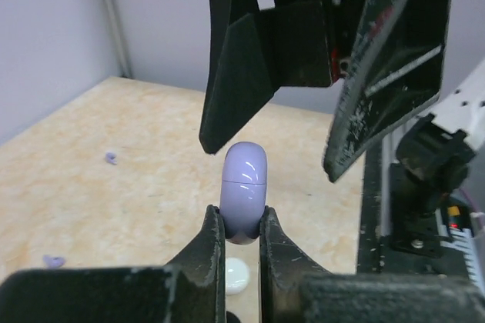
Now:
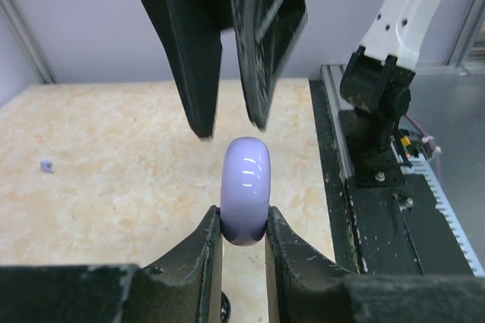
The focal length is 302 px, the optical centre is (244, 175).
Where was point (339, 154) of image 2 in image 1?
[380, 208]
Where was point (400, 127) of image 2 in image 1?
[452, 195]
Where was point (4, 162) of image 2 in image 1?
[77, 145]
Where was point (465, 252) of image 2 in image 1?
out of view
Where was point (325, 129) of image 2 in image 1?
[372, 178]
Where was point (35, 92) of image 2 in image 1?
[114, 84]
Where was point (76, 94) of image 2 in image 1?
[148, 92]
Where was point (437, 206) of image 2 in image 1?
hidden
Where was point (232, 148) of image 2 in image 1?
moved
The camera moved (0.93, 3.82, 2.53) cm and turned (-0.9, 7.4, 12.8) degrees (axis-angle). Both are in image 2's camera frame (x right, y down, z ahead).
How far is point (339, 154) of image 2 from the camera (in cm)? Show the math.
Match in image 1: (380, 208)
Lens distortion: small
Without the rotation = (380, 208) rotated by (0.9, -7.4, -12.8) degrees = (339, 177)
Shift in y = 177 − 154 = 23 px
Pixels from centre = 177 − 175 = 2 px
Depth = (focal length × move down − pixels from centre × move ahead) ÷ shift = (302 × 3.82 − 2 × 2.53) ÷ 23 = (1153.64 − 5.06) ÷ 23 = 1148.58 ÷ 23 = 49.9 cm
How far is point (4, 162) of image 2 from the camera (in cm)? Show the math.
Match in image 1: (77, 145)
Lens distortion: small
Without the rotation = (77, 145) rotated by (0.9, -7.4, -12.8) degrees = (19, 183)
Shift in y = 183 − 162 = 21 px
Pixels from centre = 183 − 175 = 8 px
Depth = (focal length × move down − pixels from centre × move ahead) ÷ shift = (302 × 3.82 − 8 × 2.53) ÷ 21 = (1153.64 − 20.24) ÷ 21 = 1133.4 ÷ 21 = 54.0 cm
